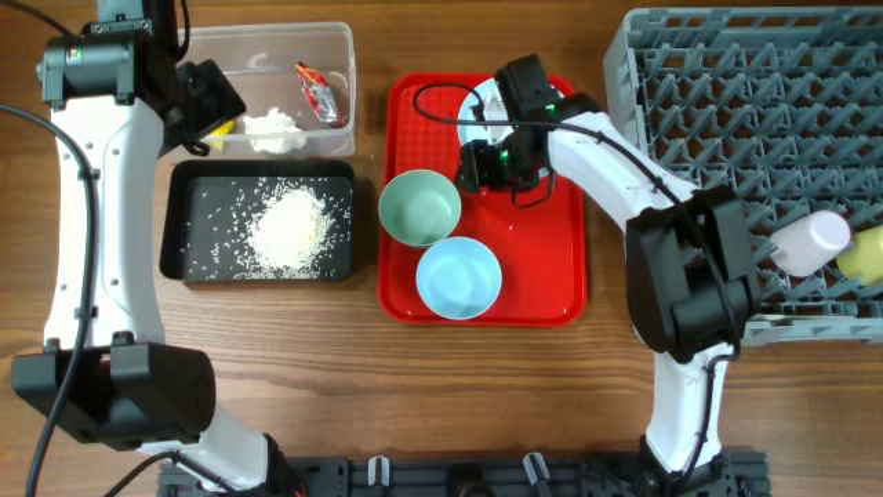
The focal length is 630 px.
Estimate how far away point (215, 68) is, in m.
0.674
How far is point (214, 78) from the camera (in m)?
0.673
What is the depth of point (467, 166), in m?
0.846
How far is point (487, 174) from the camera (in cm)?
82.7
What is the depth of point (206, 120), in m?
0.646
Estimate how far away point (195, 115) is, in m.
0.632
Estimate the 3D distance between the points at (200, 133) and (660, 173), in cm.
45.3
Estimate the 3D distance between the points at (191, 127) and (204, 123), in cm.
1.7
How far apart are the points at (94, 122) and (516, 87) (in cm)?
46.0
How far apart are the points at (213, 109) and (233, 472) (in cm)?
36.5
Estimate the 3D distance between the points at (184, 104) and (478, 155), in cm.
38.2
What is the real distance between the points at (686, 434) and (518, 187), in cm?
37.5
